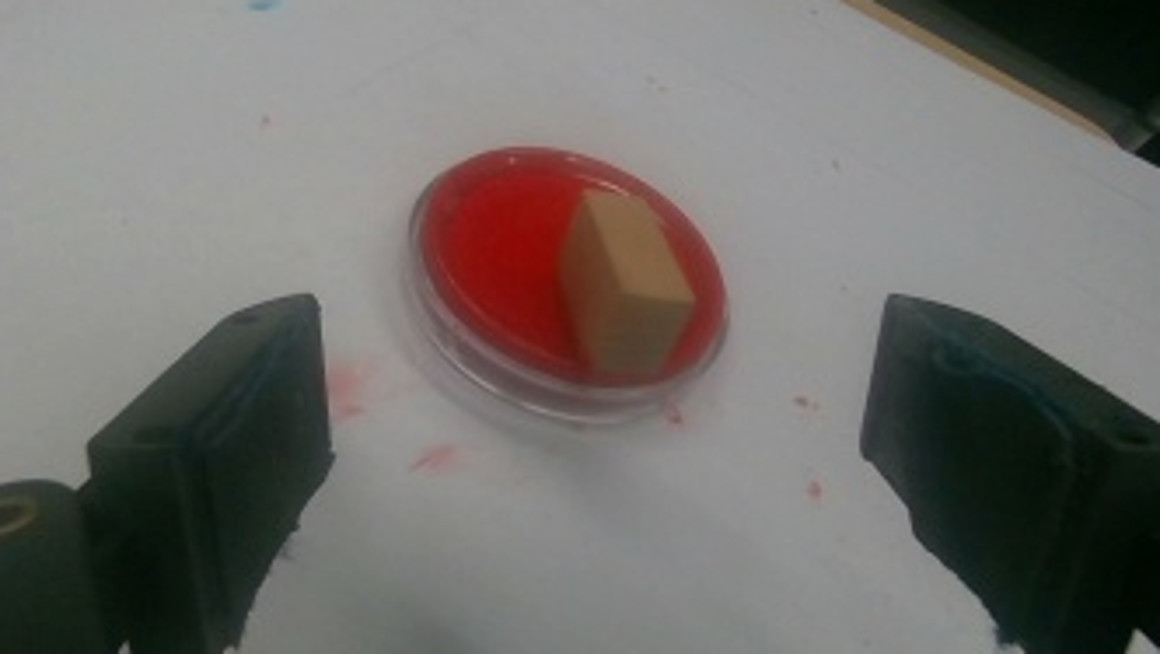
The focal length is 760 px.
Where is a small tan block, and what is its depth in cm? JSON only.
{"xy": [627, 292], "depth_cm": 14.1}
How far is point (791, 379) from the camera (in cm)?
19.8
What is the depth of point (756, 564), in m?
0.158
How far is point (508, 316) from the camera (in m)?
0.162
